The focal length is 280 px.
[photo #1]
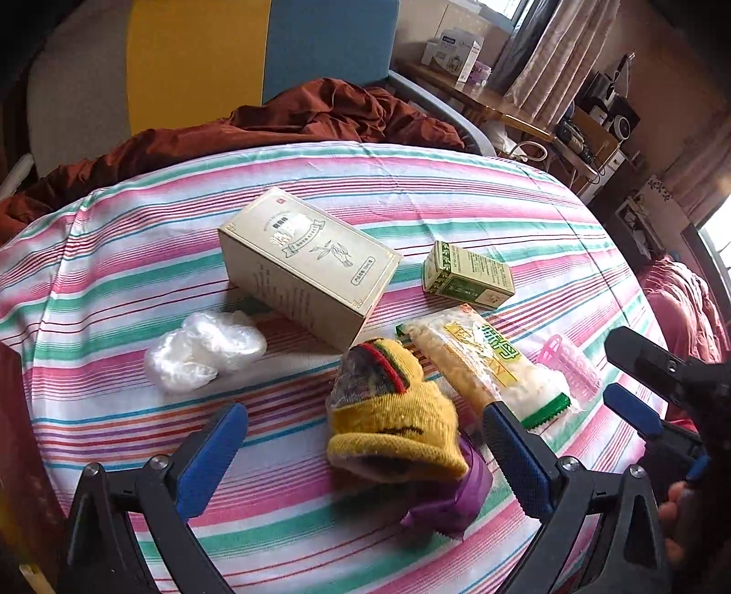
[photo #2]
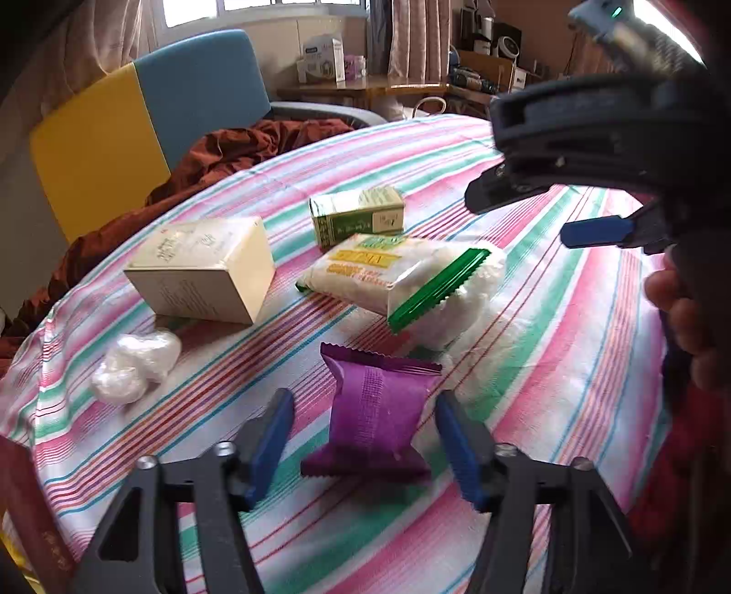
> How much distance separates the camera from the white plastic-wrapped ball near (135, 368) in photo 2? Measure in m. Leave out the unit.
0.116
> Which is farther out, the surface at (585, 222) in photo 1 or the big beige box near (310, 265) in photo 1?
surface at (585, 222) in photo 1
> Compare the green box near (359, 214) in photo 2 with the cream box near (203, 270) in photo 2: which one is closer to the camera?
cream box
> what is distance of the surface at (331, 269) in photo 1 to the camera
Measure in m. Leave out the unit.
0.142
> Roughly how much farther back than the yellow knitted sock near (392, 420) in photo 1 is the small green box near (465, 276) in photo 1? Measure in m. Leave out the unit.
0.079
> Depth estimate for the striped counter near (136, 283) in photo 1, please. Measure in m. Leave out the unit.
0.155
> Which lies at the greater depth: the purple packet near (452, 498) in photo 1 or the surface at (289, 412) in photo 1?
surface at (289, 412) in photo 1
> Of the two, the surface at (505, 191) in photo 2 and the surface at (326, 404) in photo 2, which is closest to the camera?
surface at (505, 191) in photo 2
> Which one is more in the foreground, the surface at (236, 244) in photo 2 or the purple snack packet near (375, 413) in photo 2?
purple snack packet near (375, 413) in photo 2
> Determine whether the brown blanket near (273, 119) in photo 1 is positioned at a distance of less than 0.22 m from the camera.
no
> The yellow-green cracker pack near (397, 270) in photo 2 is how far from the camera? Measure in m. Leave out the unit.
0.124
